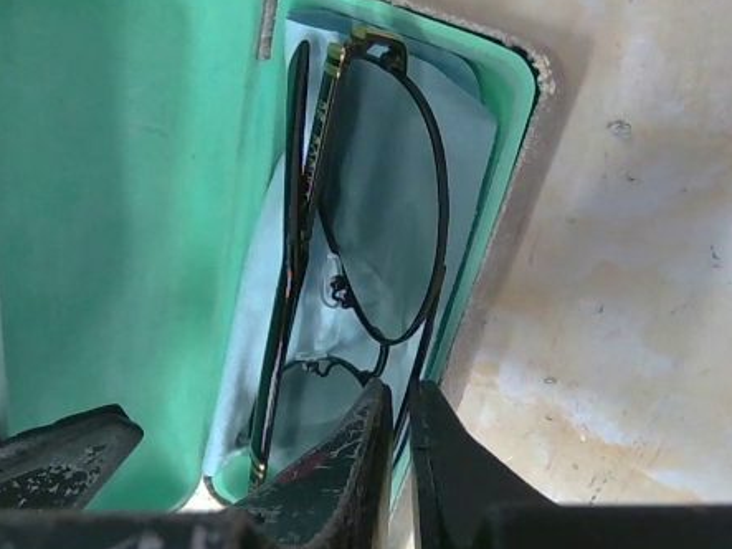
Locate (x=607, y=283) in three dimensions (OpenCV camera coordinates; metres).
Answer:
(0.053, 0.002, 0.137)

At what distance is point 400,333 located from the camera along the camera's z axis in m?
0.153

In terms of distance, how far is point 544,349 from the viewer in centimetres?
15.0

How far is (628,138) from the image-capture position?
0.416ft

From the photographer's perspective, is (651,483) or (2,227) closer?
(2,227)

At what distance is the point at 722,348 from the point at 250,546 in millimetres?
120

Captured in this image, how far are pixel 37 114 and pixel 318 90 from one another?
0.174ft

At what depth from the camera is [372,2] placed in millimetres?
134

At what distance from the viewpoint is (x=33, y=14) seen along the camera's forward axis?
0.359 ft

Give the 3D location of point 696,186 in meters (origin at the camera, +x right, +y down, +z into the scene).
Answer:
(0.065, -0.017, 0.122)

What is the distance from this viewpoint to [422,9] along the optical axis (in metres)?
0.132

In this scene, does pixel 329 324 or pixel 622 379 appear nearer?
pixel 622 379

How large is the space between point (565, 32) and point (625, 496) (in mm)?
106

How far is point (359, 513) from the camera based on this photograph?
0.254 ft

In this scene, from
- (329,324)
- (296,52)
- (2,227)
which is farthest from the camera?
(329,324)

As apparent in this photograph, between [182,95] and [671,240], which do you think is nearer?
[671,240]

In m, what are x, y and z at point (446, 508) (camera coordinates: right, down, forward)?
(0.010, 0.028, 0.075)

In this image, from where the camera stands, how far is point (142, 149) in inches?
5.75

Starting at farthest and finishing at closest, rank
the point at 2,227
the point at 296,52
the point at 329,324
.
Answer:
the point at 329,324 → the point at 296,52 → the point at 2,227

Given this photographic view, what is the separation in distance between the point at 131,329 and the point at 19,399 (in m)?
0.033

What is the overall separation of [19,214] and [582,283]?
0.112 metres

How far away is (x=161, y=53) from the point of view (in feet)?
0.456

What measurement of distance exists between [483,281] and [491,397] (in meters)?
0.031
